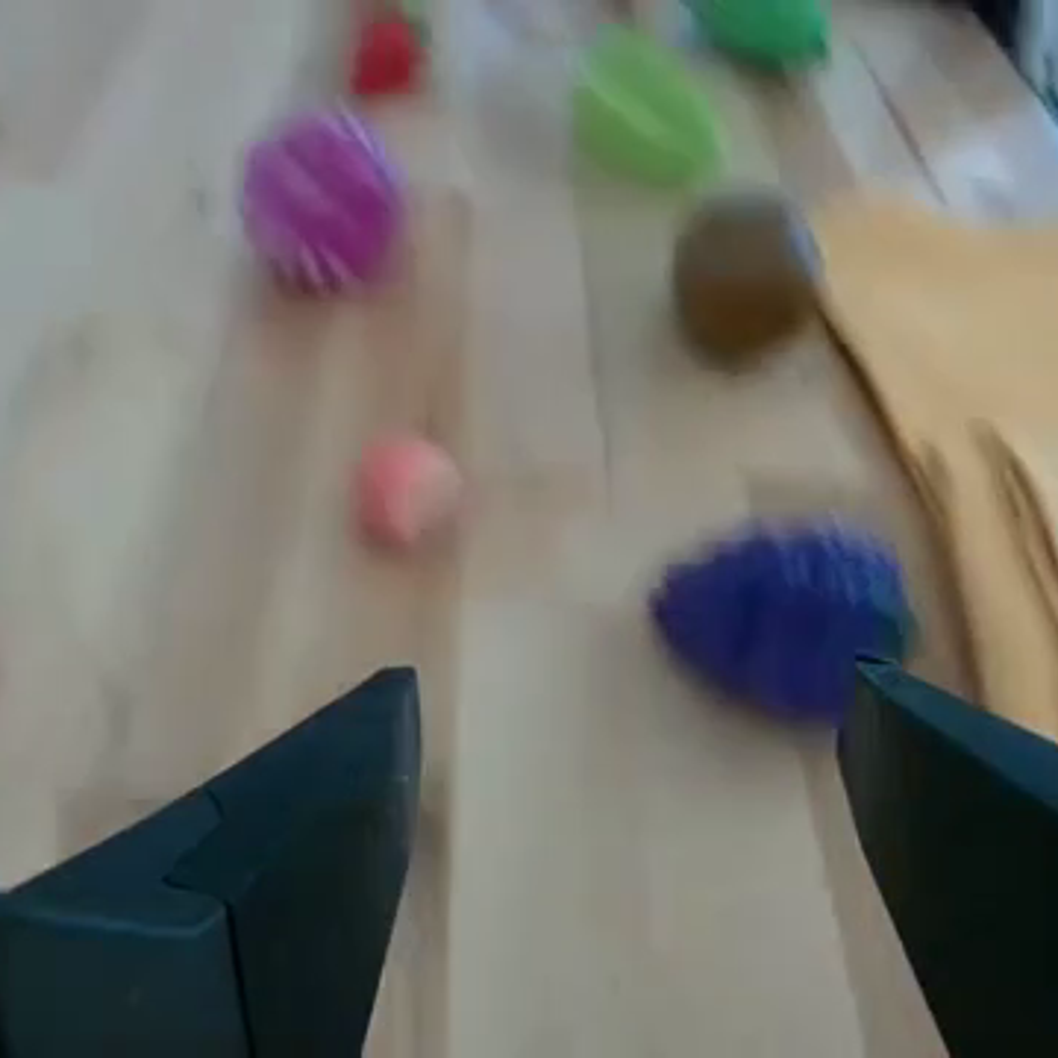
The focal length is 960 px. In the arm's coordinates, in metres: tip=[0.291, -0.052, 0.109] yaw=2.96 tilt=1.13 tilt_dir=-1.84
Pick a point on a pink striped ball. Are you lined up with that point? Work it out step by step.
Pink striped ball: at (321, 195)
Where the gripper would land if lowered vertically: (489, 1023)
Offset right in the picture ~ -0.068 m
Offset up in the picture ~ 0.225 m
Picture right, in the arm's axes = (cos(yaw), sin(yaw)) = (cos(2.96), sin(2.96)) = (-0.984, 0.181)
Picture up, in the arm's axes = (-sin(yaw), cos(yaw)) = (-0.181, -0.984)
Move = offset right * picture right + offset up * picture up = -0.068 * (-0.984, 0.181) + 0.225 * (-0.181, -0.984) = (0.026, -0.234) m
Goal = tip + move = (0.291, -0.052) + (0.026, -0.234) = (0.317, -0.286) m
Length of the move = sqrt(0.026**2 + (-0.234)**2) = 0.235 m
Lined up (within 0.02 m)? 0.235 >= 0.02, so no
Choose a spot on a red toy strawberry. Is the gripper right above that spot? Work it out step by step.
Red toy strawberry: at (386, 74)
Where the gripper would land if lowered vertically: (489, 1023)
Offset right in the picture ~ -0.063 m
Offset up in the picture ~ 0.375 m
Picture right, in the arm's axes = (cos(yaw), sin(yaw)) = (cos(2.96), sin(2.96)) = (-0.984, 0.181)
Picture up, in the arm's axes = (-sin(yaw), cos(yaw)) = (-0.181, -0.984)
Move = offset right * picture right + offset up * picture up = -0.063 * (-0.984, 0.181) + 0.375 * (-0.181, -0.984) = (-0.006, -0.380) m
Goal = tip + move = (0.291, -0.052) + (-0.006, -0.380) = (0.285, -0.432) m
Length of the move = sqrt((-0.006)**2 + (-0.380)**2) = 0.380 m
Lined up (within 0.02 m)? 0.380 >= 0.02, so no
